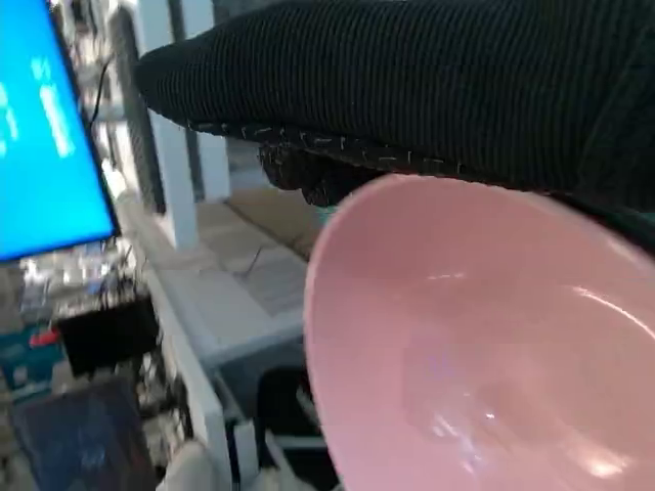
The bowl at column 481, row 349 is at a depth of 15 centimetres.
A string stretched from the surface at column 398, row 342 to the bowl at column 481, row 349 would measure 3 centimetres.
Between the surface at column 388, row 393 and the surface at column 556, row 442, the one more in the foreground is the surface at column 556, row 442.
The distance from the camera to the surface at column 439, row 390 is 16 centimetres.
The z-distance from the camera to the surface at column 369, row 474 is 16 centimetres.
Relative to the camera, the surface at column 454, row 315 sits at a depth of 15 centimetres.
The 3D distance between the surface at column 388, row 393 and the surface at column 369, row 474 comes to 3 centimetres.
